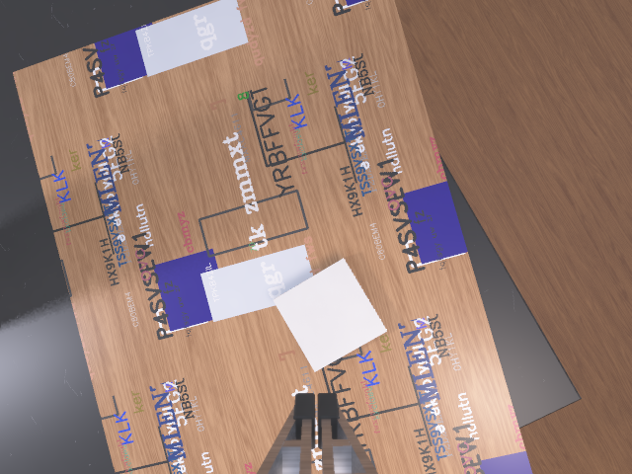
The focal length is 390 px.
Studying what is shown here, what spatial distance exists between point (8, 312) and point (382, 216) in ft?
1.273

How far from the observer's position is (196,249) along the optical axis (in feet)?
1.222

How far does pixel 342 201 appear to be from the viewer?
0.358 m

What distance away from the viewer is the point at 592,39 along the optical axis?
44.18 inches

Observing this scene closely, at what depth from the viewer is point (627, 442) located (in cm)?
110.7

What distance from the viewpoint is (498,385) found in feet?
1.122

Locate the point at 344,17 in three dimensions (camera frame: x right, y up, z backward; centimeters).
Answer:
(2.6, 20.3, -35.8)

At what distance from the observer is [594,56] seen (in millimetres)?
1121

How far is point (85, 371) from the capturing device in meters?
0.385

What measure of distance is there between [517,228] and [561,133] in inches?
11.87

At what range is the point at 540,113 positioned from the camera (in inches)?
44.76

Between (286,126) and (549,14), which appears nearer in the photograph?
(286,126)

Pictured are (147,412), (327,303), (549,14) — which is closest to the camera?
(327,303)

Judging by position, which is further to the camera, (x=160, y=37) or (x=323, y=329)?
(x=160, y=37)

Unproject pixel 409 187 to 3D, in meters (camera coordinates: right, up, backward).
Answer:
(0.084, 0.045, -0.351)

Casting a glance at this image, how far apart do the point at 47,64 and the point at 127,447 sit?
0.389m

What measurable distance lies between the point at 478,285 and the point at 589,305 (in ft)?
3.345

